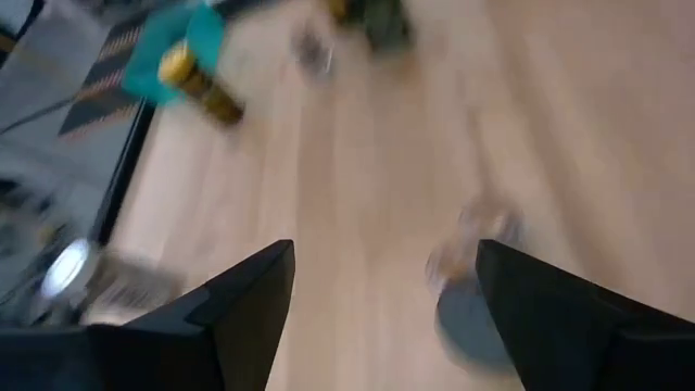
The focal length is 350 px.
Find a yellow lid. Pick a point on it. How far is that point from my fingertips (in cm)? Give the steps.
Where the fingertips would meet: at (382, 260), depth ≈ 11.0 cm
Yellow lid: at (177, 63), depth ≈ 40.9 cm
Ahead = object depth - fingertip depth = 40.9 - 11.0 = 29.9 cm
Right of the fingertips ≈ -21.2 cm
Down from the fingertips ≈ -17.7 cm
Distance = √(ahead² + right² + down²) = √(29.9² + (-21.2)² + (-17.7)²) = 40.7 cm
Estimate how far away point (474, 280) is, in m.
0.215
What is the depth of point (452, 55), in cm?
38.6
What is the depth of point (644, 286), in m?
0.226
